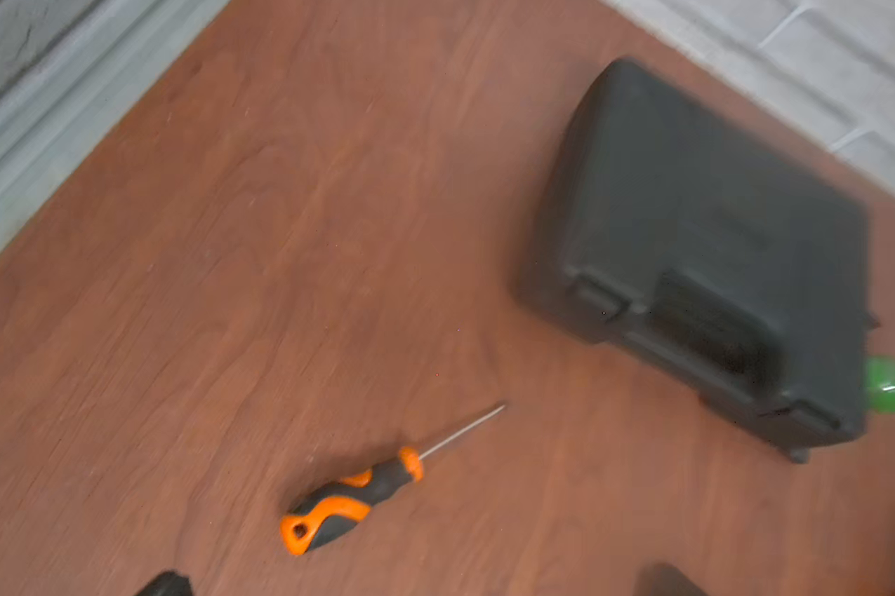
Along the image's vertical axis, the black tool case at (699, 252) is displaced from the small orange-and-black rubber-handled screwdriver at (334, 508) in this direction: up.
From the camera's view, relative to the small orange-and-black rubber-handled screwdriver at (334, 508), the black tool case at (699, 252) is on the right.
